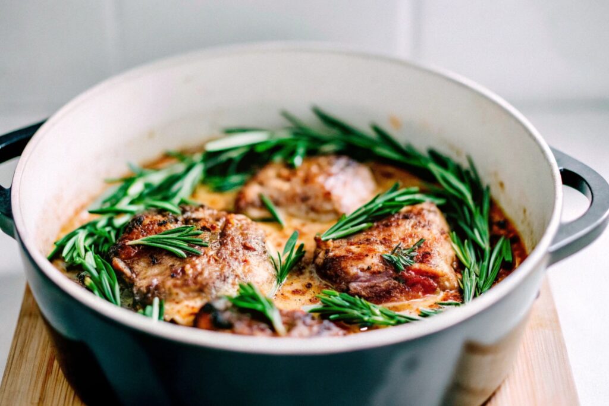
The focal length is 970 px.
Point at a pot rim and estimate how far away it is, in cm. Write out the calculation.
Position in the image: (288, 344)
Edges: (15, 224), (556, 229)
Size in the image = √((556 - 15)² + (229 - 224)²) = 541 px
True size ≈ 24.5 cm
Distance from the camera = focal length · true size / size in the image = 970 · 24.5 / 541 = 43.9 cm
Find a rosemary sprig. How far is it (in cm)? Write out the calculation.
Position in the image: (450, 189)
Edges: (314, 107), (510, 260)
Size in the image = √((510 - 314)² + (260 - 107)²) = 249 px
True size ≈ 15.0 cm
Distance from the camera = focal length · true size / size in the image = 970 · 15.0 / 249 = 58.4 cm
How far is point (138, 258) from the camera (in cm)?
52.4
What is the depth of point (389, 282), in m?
0.510
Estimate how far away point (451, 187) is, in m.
0.590
